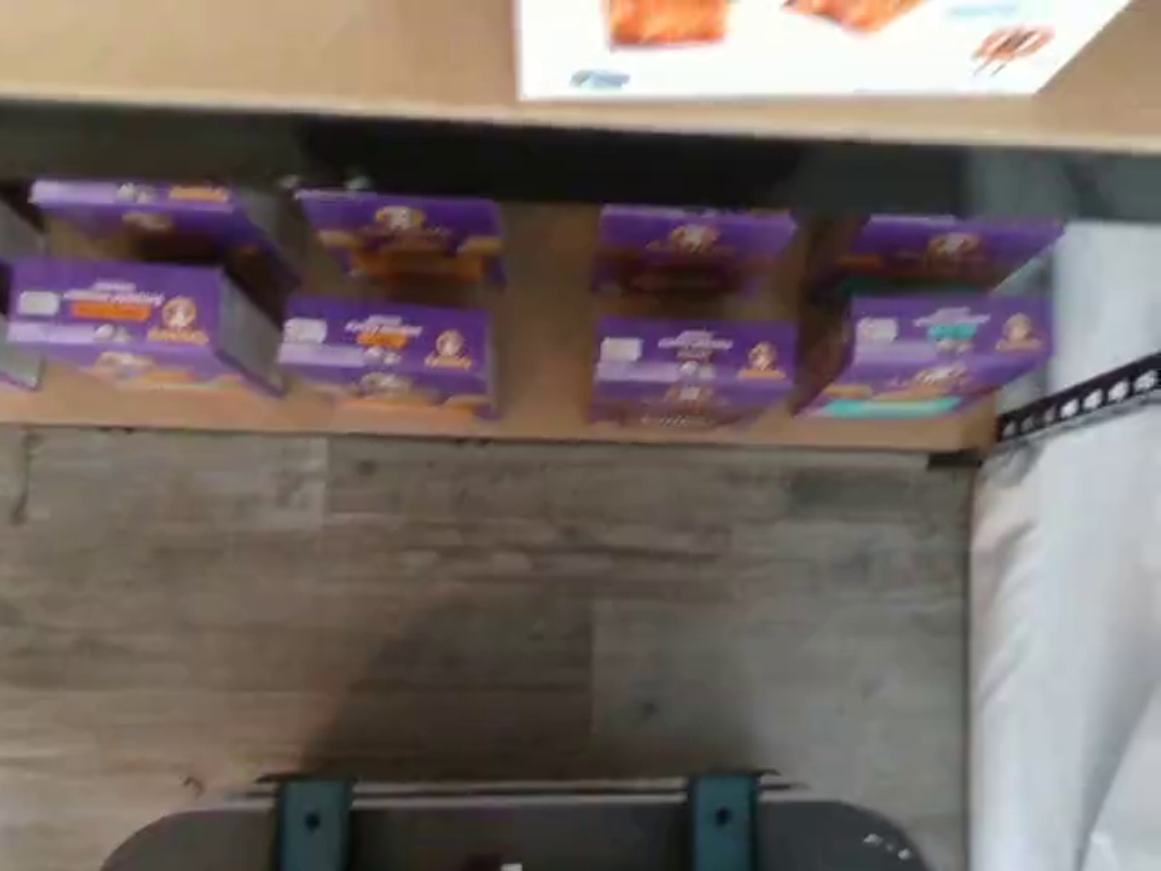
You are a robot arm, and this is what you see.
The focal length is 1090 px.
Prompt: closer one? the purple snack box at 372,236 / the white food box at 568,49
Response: white food box

